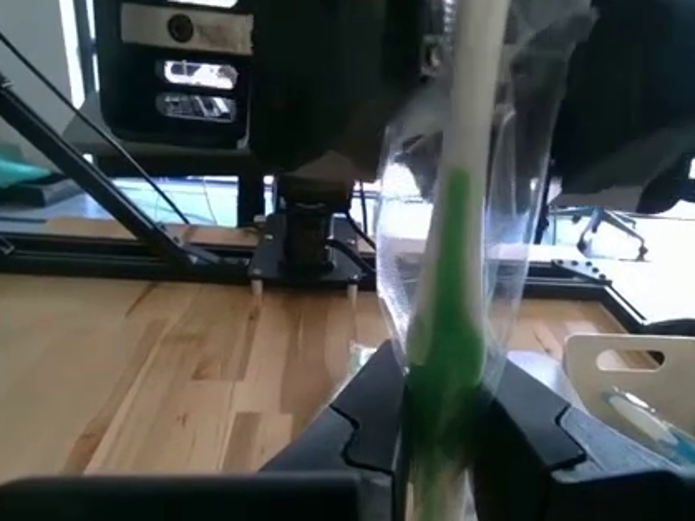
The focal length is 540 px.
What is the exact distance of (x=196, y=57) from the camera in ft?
0.451

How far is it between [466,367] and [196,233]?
692 millimetres

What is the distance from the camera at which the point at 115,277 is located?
0.620m

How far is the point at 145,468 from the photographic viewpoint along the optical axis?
0.368 meters

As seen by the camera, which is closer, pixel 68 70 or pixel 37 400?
pixel 37 400

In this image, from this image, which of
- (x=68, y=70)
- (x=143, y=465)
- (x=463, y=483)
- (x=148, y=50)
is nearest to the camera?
(x=463, y=483)

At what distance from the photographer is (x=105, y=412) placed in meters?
0.418

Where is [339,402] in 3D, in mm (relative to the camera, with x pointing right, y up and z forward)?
(-1, -20, 75)

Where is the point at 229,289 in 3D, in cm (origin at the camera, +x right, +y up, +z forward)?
(-13.1, -3.3, 61.7)

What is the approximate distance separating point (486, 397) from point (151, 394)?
41.3cm

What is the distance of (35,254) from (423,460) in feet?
2.116

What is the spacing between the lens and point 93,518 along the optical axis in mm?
35

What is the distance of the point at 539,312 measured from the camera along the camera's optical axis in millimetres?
610

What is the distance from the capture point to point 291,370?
481 mm

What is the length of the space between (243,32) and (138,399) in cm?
37.0

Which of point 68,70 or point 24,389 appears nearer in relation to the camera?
point 24,389

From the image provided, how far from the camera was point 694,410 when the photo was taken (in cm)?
40.8

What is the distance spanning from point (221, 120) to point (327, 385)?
1.149ft

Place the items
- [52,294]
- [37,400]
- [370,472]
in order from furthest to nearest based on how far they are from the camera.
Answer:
[52,294]
[37,400]
[370,472]

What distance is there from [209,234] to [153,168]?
0.207m

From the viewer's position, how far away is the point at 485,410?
7.8cm

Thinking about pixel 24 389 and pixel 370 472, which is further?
pixel 24 389

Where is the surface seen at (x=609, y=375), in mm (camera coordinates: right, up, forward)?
(208, -91, 409)
